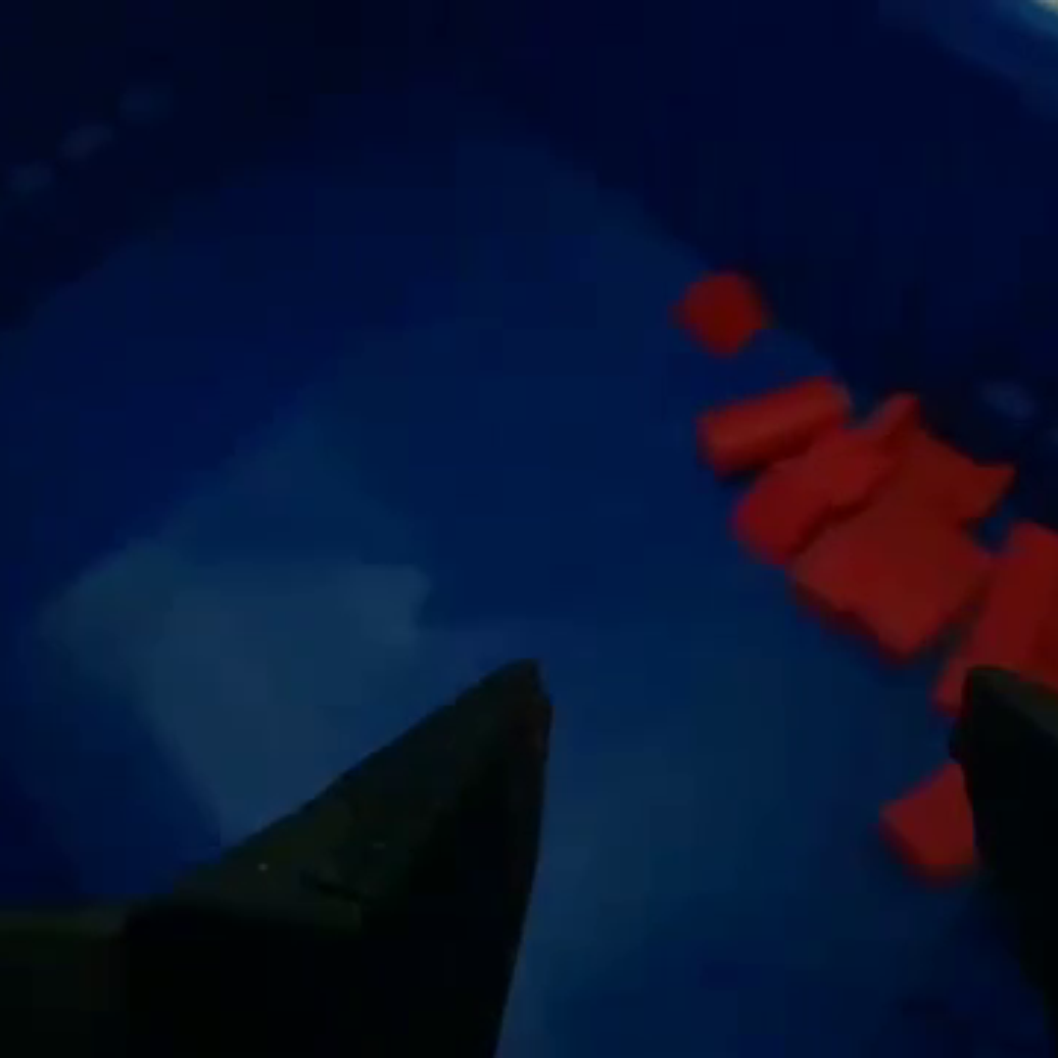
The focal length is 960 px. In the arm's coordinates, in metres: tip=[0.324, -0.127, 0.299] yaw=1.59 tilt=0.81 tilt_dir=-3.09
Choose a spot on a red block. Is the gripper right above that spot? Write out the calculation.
Red block: at (927, 824)
Spot straight below the gripper: (703, 909)
Error right in the picture ≈ 0.084 m
Error up in the picture ≈ 0.028 m
Picture right, in the arm's axes = (cos(yaw), sin(yaw)) = (cos(1.59), sin(1.59)) = (-0.019, 1.000)
Picture up, in the arm's axes = (-sin(yaw), cos(yaw)) = (-1.000, -0.019)
Move = error right * picture right + error up * picture up = 0.084 * (-0.019, 1.000) + 0.028 * (-1.000, -0.019) = (-0.030, 0.083) m
New position = tip + move = (0.324, -0.127) + (-0.030, 0.083) = (0.294, -0.044) m
Distance to move = sqrt((-0.030)^2 + 0.083^2) = 0.088 m
Lined up (within 0.02 m)? 0.088 >= 0.02, so no
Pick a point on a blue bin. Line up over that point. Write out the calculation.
Blue bin: at (210, 383)
Spot straight below the gripper: (703, 909)
Error right in the picture ≈ -0.235 m
Error up in the picture ≈ 0.237 m
Picture right, in the arm's axes = (cos(yaw), sin(yaw)) = (cos(1.59), sin(1.59)) = (-0.019, 1.000)
Picture up, in the arm's axes = (-sin(yaw), cos(yaw)) = (-1.000, -0.019)
Move = error right * picture right + error up * picture up = -0.235 * (-0.019, 1.000) + 0.237 * (-1.000, -0.019) = (-0.233, -0.240) m
New position = tip + move = (0.324, -0.127) + (-0.233, -0.240) = (0.091, -0.367) m
Distance to move = sqrt((-0.233)^2 + (-0.240)^2) = 0.334 m
Lined up already (within 0.02 m)? 0.334 >= 0.02, so no
